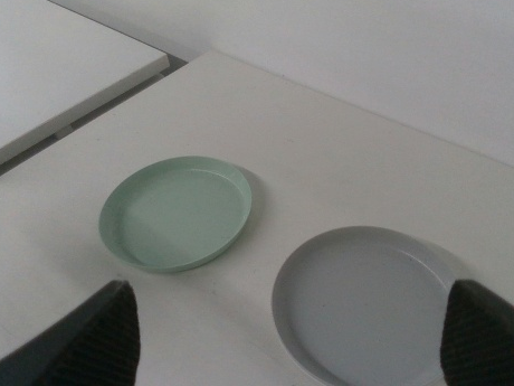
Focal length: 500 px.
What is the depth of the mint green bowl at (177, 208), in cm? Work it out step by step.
True span ~ 18.1 cm
Edges: (101, 214), (248, 214)
Span in the image = 248 - 101 = 147 px
Distance from the camera = focal length * true span / span in the image = 500 * 18.1 / 147 = 61.6 cm
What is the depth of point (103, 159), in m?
0.71
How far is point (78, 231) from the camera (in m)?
0.62
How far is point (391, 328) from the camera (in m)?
0.49
